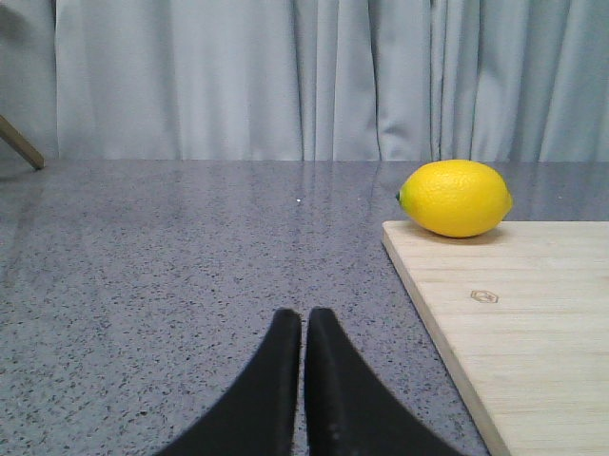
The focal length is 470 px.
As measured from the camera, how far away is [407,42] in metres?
0.684

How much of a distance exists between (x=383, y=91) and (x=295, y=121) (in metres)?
0.142

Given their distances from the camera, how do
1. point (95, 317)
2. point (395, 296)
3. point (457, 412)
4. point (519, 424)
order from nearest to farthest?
1. point (519, 424)
2. point (457, 412)
3. point (95, 317)
4. point (395, 296)

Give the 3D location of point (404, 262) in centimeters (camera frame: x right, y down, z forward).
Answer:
(7.4, 4.0, 35.0)

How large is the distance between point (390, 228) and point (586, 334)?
0.176 meters

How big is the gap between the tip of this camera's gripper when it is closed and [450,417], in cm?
15.0

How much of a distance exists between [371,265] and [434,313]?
0.106m

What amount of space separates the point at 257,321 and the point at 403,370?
9.7cm

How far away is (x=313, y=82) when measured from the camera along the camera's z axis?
0.710m

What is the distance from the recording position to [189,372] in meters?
0.258

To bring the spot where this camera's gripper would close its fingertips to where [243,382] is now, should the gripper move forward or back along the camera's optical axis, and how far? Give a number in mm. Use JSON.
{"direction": "back", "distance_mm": 36}

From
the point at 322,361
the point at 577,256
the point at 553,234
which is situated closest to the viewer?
the point at 322,361

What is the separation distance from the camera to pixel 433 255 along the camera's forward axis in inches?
14.27

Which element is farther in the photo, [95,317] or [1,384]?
[95,317]

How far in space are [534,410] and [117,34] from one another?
26.27 inches

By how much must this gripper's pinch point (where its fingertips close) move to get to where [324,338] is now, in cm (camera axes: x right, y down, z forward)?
(0.4, -0.7, -2.1)

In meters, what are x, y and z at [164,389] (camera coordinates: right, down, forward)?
(-0.073, 0.094, 0.245)

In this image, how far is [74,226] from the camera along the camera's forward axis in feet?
1.496

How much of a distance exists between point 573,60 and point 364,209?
1.432 feet

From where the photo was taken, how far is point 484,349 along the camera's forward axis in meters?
0.251

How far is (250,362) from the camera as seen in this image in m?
0.087

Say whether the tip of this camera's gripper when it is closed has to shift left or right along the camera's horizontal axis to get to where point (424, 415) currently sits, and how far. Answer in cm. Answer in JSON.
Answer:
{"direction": "right", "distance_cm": 5.9}

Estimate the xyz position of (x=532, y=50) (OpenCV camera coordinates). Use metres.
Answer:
(0.339, -0.237, 0.707)

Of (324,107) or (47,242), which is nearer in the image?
(47,242)

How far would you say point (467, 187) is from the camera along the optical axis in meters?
0.365

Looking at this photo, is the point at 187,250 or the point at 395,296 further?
the point at 187,250

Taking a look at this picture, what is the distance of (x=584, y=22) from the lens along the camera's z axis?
0.683 meters
